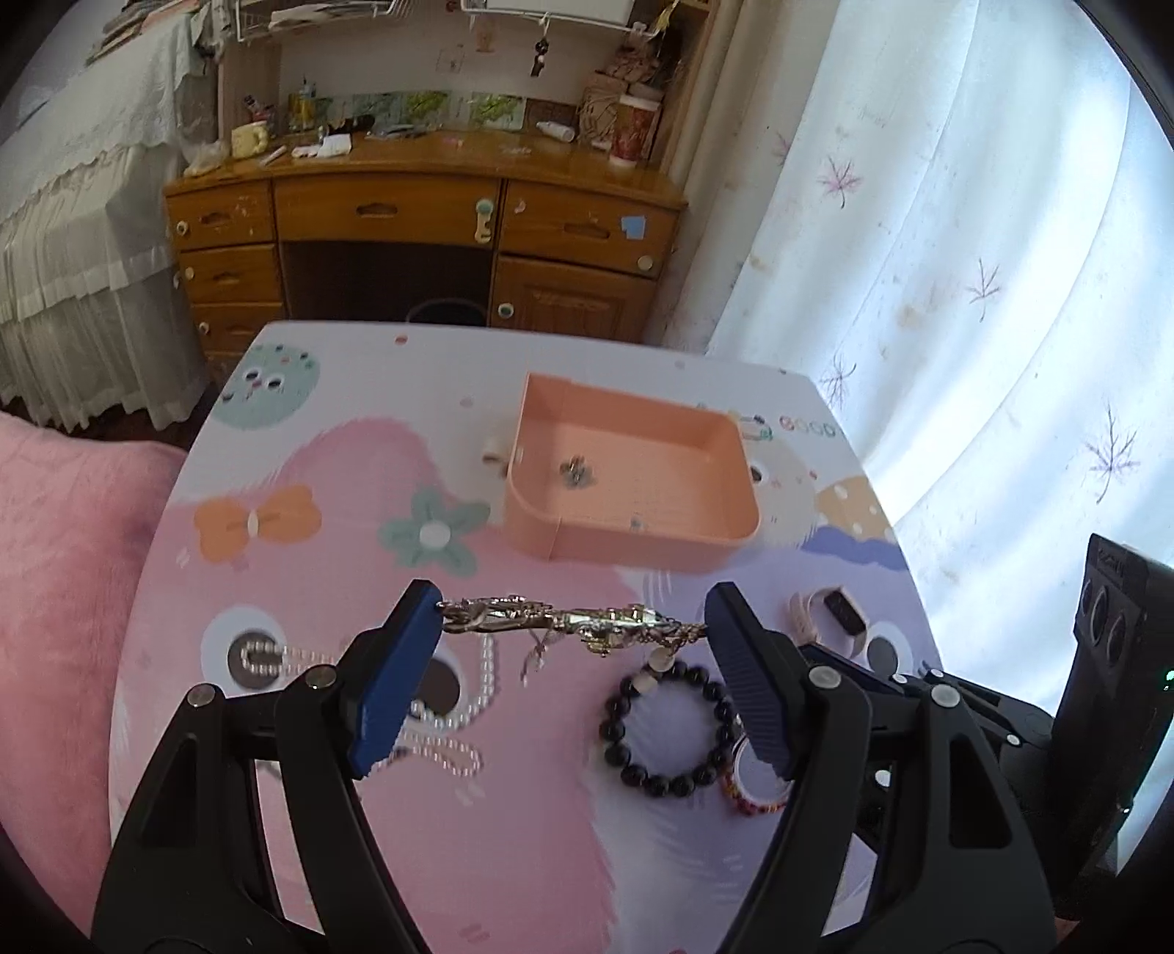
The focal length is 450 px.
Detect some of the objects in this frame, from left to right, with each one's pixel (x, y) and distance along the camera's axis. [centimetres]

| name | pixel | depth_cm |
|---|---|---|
| white pearl necklace | [295, 661] | 21.5 |
| wooden desk | [577, 244] | 81.5 |
| pink plastic tray | [596, 475] | 35.6 |
| red paper cup | [635, 116] | 76.8 |

